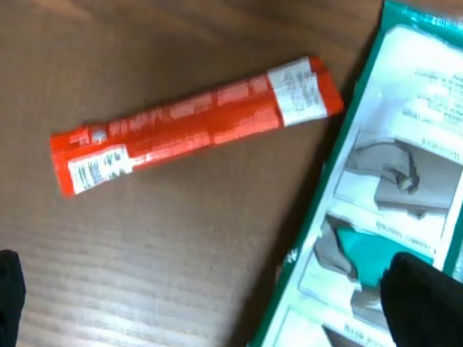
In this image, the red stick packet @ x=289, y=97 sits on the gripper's right.
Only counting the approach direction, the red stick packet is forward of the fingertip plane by 14 centimetres.
